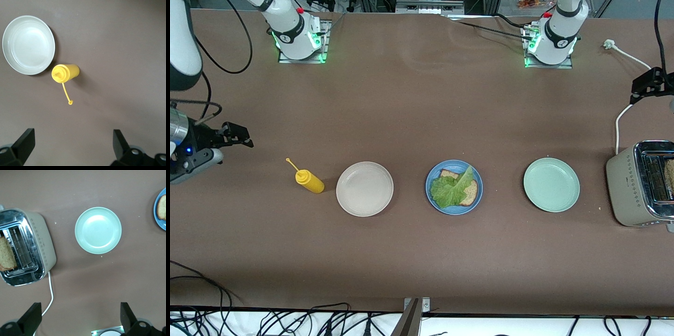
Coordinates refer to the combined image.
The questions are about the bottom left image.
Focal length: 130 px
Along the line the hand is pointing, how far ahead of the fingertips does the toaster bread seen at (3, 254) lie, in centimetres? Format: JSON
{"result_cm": 25.3}
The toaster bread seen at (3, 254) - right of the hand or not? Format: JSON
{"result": false}
